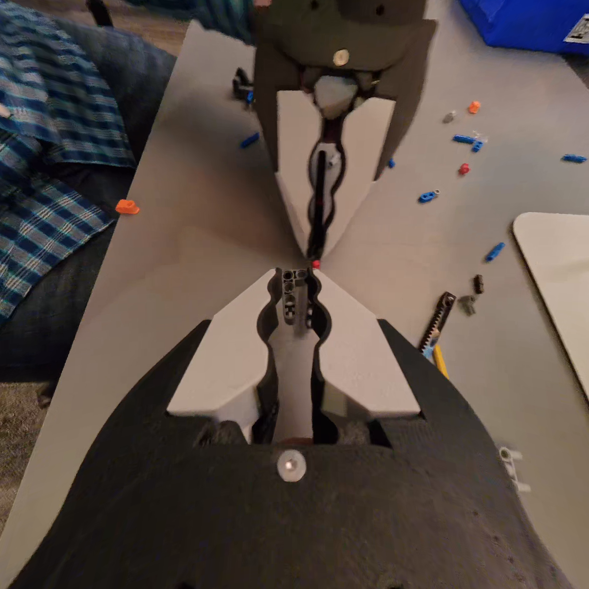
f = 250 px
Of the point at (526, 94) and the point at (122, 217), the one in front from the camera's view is the point at (122, 217).
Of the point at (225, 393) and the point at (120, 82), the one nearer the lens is the point at (225, 393).
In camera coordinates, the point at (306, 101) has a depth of 5 inches.
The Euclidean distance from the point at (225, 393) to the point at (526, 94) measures 21 inches.
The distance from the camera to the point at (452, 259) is 8 inches.
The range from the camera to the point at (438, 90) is 13 inches.
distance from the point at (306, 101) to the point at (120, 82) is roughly 13 inches
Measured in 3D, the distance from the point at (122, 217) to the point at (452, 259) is 11 inches.
